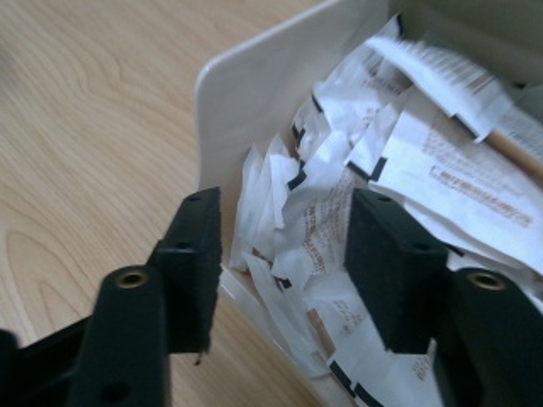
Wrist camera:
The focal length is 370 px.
Q: Can you estimate how far the box wall located at (246, 102) is from the packets located at (433, 160)? (Unit: centimetres)
A: 6.6
Q: nearer the camera? the packets located at (433, 160) or the point at (29, 156)
A: packets located at (433, 160)
Q: What distance is the point at (48, 111) from the camera at? (Unit: centimetres)
A: 24.8
Q: The point at (60, 356) or the point at (229, 90): which one is farther away from the camera?
A: point at (229, 90)
Q: I'm checking: the box wall located at (246, 102) further than 24 cm from the camera?
A: no
